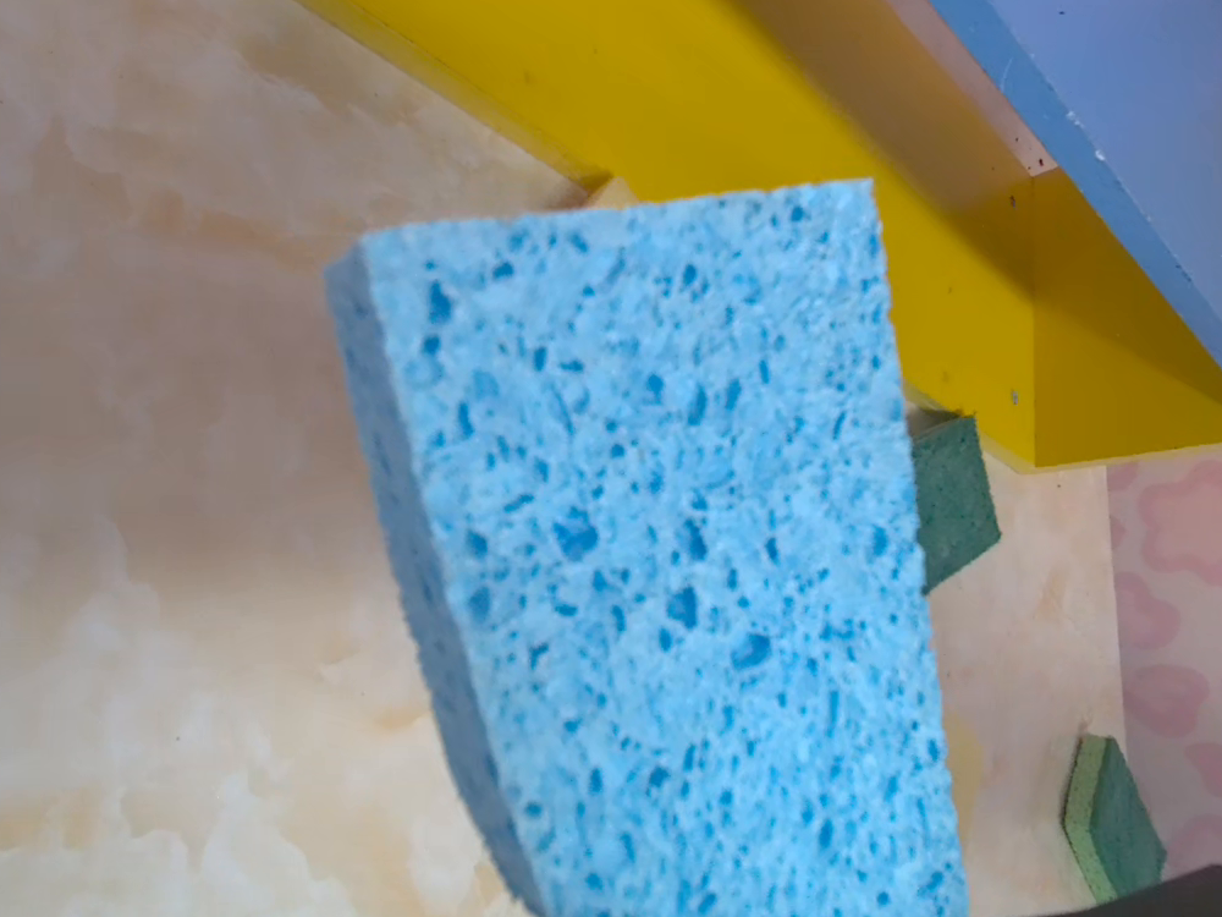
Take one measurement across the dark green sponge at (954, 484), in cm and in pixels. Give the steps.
Real size ≈ 7.4 cm
Edge pixels: (949, 419), (962, 567)
Size in the image = √((962 − 949)² + (567 − 419)²) = 149 px
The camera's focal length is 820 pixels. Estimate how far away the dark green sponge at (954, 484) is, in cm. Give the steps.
Distance from the camera = focal length × real size ÷ size in the image = 820 × 7.4 ÷ 149 = 40.7 cm
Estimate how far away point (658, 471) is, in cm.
8.9
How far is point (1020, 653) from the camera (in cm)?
51.4
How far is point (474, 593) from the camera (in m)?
0.08
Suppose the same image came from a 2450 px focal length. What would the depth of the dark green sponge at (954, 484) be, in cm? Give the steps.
Distance from the camera = focal length × real size ÷ size in the image = 2450 × 7.4 ÷ 149 = 121.7 cm
